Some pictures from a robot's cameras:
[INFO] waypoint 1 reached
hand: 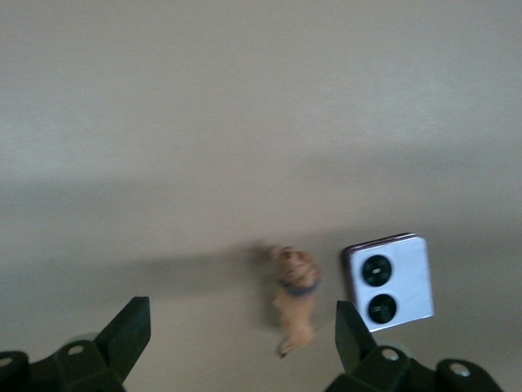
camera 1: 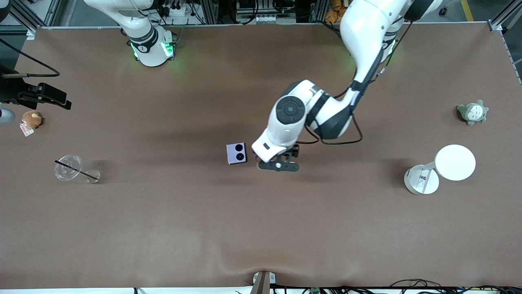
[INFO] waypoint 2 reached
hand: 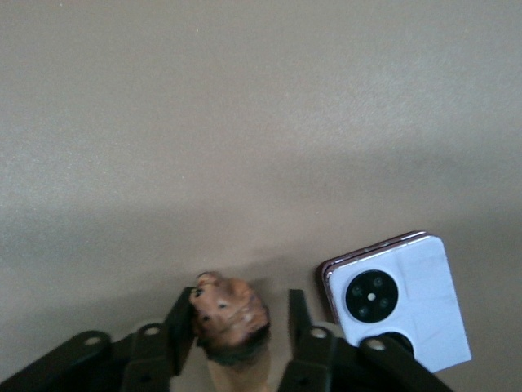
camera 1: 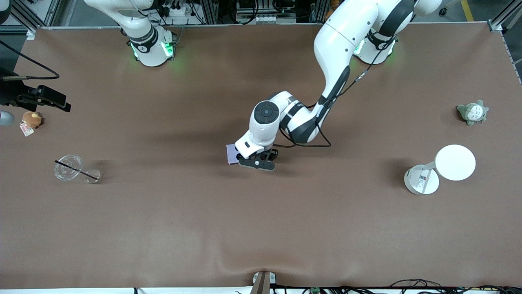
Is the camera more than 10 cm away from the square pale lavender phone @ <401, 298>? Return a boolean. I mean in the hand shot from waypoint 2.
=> True
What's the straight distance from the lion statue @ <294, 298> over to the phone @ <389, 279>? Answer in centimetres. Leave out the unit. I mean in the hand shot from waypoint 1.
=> 10.3
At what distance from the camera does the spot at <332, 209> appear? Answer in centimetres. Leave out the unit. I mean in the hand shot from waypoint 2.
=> 19.0
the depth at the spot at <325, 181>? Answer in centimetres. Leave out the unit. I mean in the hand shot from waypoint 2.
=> 18.8
